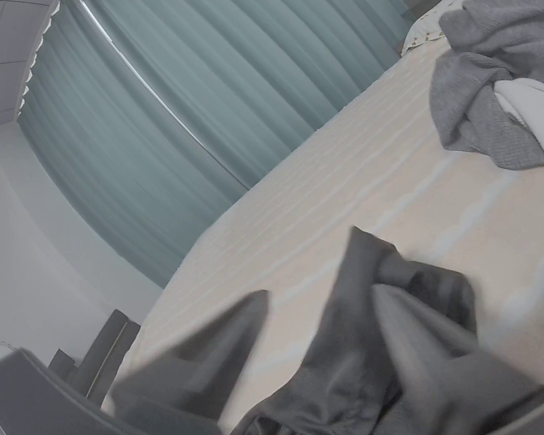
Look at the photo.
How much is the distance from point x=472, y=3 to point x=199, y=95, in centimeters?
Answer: 143.7
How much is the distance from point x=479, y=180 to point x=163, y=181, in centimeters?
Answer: 179.7
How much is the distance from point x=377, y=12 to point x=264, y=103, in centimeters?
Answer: 91.8
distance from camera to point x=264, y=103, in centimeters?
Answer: 120.8
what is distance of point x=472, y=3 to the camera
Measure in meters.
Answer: 0.085
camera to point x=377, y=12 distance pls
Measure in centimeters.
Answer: 81.6
